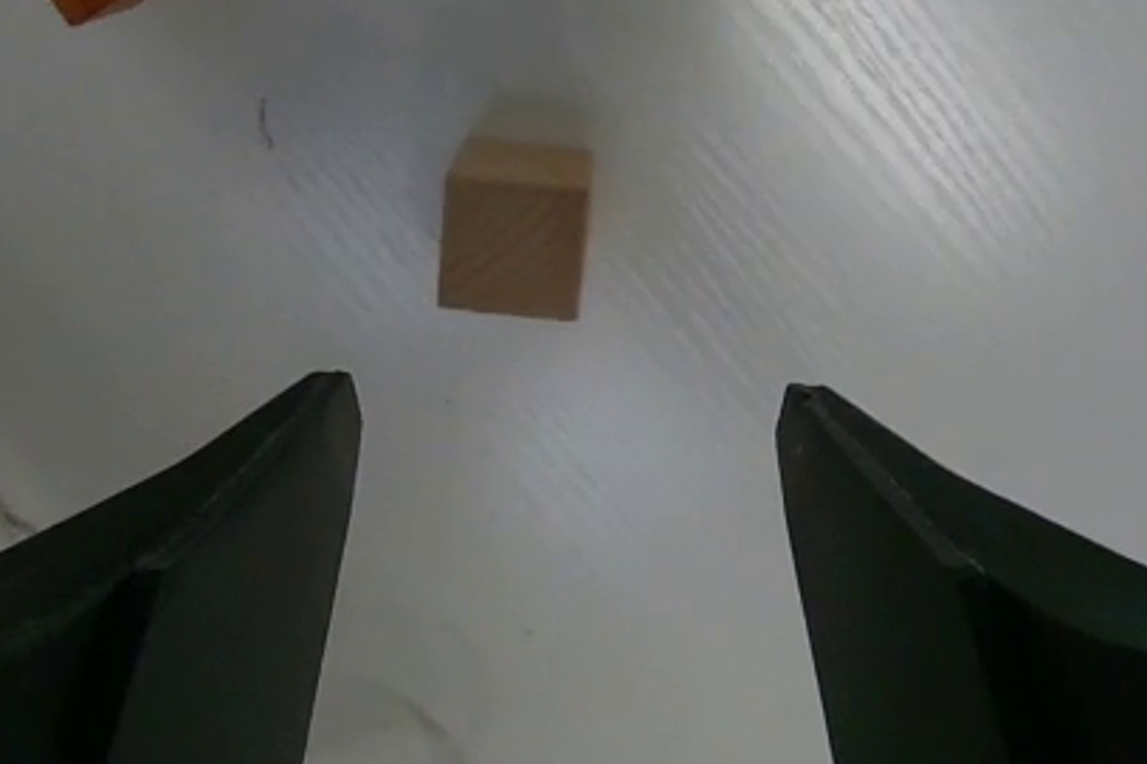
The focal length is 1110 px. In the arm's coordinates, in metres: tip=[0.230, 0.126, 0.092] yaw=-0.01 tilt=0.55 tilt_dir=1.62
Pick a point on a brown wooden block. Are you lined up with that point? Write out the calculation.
Brown wooden block: at (517, 198)
Going straight down, the gripper lands at: (573, 239)
Gap right in the picture ≈ -0.011 m
Gap up in the picture ≈ 0.009 m
Picture right, in the arm's axes = (cos(yaw), sin(yaw)) = (cos(-0.01), sin(-0.01)) = (1.000, -0.010)
Picture up, in the arm's axes = (-sin(yaw), cos(yaw)) = (0.010, 1.000)
Move = gap right × picture right + gap up × picture up = -0.011 × (1.000, -0.010) + 0.009 × (0.010, 1.000) = (-0.011, 0.009) m
Goal = tip + move = (0.230, 0.126) + (-0.011, 0.009) = (0.219, 0.135) m
Length of the move = √((-0.011)² + 0.009²) = 0.014 m
Lined up (within 0.02 m)? 0.014 < 0.02, so yes
